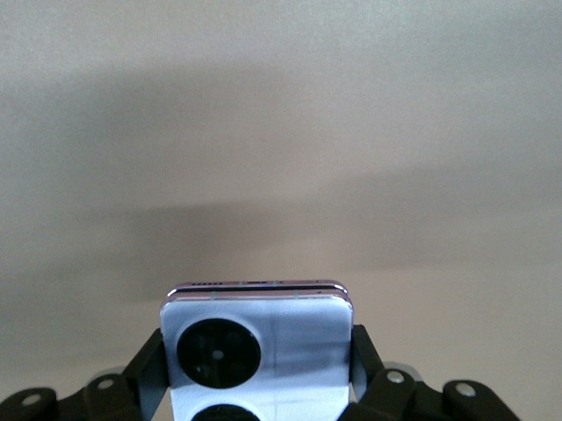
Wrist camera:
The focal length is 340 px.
The distance from the camera to the point at (241, 71) is 23.1 cm.
In camera coordinates, the point at (477, 141) has a depth of 26.2 cm.
The offset in depth of the point at (21, 99) relative to the point at (238, 367) is 10.4 cm.
The direct distance between the point at (21, 99) and the point at (477, 141) works out to 33.2 cm.
The z-distance from the camera to the point at (349, 178) is 27.0 cm.
